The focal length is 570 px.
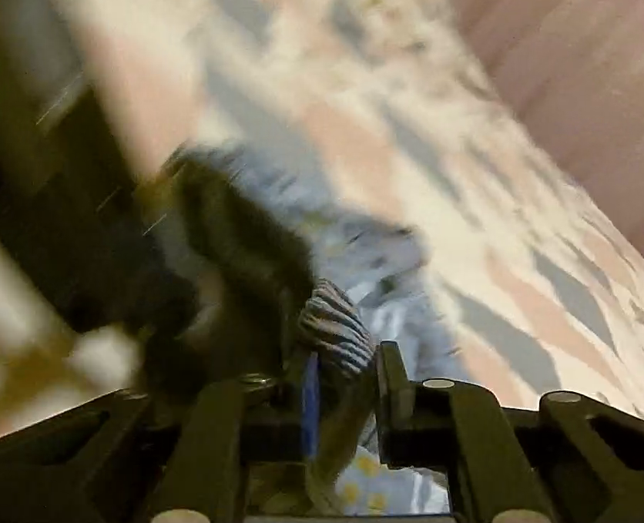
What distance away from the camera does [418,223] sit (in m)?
0.483

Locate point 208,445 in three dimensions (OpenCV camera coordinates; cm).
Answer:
(-1.6, 2.6, 7.6)

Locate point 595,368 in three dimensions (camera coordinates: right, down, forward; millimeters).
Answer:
(270, 110, 516)

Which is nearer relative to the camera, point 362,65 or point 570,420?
point 570,420

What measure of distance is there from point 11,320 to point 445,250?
0.383 meters

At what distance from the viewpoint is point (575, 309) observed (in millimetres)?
630

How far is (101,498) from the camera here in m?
0.064

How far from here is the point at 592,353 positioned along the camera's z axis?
21.65 inches

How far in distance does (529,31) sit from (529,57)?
3.93 inches

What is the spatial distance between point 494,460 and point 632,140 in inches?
78.31

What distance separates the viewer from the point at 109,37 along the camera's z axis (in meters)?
0.303

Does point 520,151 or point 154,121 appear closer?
point 154,121

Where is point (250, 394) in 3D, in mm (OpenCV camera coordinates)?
(-12, 22, 93)

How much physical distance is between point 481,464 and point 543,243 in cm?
72.5

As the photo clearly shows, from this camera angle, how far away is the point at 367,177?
465mm

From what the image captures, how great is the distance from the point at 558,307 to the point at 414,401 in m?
0.545

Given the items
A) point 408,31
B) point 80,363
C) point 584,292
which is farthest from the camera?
point 408,31

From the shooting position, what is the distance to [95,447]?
0.071 meters

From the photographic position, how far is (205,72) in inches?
14.17

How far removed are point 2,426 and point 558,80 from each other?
2.039 m

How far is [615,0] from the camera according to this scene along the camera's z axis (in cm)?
166.2

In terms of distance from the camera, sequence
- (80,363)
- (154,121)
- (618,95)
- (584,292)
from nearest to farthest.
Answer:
(80,363) → (154,121) → (584,292) → (618,95)

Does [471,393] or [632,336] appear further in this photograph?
[632,336]
